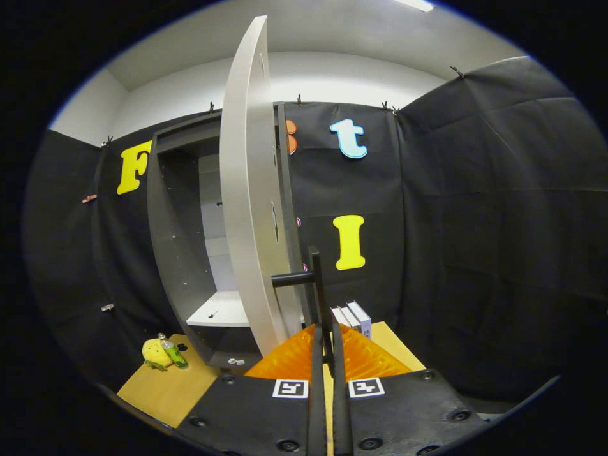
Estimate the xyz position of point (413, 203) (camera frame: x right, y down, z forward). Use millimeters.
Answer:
(584, -156, 1008)

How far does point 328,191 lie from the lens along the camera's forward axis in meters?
1.024

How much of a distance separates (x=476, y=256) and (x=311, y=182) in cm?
85.6

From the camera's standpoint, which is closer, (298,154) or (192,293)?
(192,293)

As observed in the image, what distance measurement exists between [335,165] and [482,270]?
35.15 inches

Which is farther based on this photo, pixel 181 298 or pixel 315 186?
pixel 315 186

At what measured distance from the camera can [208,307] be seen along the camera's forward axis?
564 mm

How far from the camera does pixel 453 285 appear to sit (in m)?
0.750

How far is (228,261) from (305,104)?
3.307 ft

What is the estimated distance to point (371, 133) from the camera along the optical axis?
3.393 feet

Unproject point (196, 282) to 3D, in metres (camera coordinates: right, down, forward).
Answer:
(-0.347, 0.191, 0.586)

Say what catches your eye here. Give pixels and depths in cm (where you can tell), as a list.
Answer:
- small green bottle [172,351]: 51.5 cm
- shoe cabinet door [249,190]
- bench [168,388]
- door handle [315,289]
- light shelf [219,312]: 52.3 cm

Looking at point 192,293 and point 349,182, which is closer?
point 192,293

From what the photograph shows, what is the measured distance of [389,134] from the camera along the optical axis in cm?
105.0

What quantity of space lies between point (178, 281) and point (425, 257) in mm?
1081

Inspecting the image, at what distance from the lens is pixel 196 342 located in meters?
0.452

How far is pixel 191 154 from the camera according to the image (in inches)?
23.33

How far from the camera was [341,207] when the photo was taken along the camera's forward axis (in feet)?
3.413
